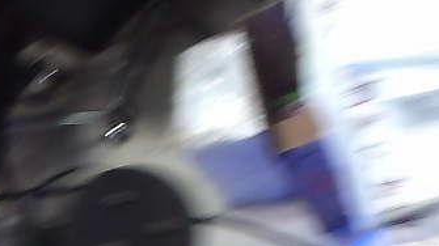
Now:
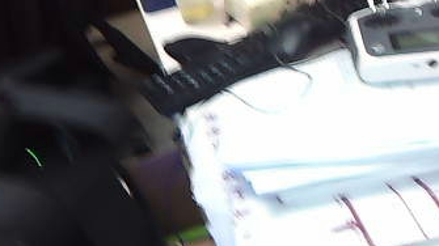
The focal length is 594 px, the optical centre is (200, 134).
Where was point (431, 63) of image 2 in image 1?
out of view
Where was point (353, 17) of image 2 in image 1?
out of view
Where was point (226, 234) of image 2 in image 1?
[346, 145]
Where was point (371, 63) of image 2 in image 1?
out of view
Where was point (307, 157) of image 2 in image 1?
out of view
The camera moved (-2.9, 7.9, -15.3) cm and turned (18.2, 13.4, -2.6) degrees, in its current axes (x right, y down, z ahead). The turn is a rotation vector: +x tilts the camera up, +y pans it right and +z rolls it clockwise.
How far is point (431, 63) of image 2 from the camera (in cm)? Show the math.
Match in image 1: out of view, so can't triangulate
Depth ≈ 73.8 cm
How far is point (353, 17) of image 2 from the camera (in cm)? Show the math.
Match in image 1: out of view, so can't triangulate
Depth ≈ 83.2 cm
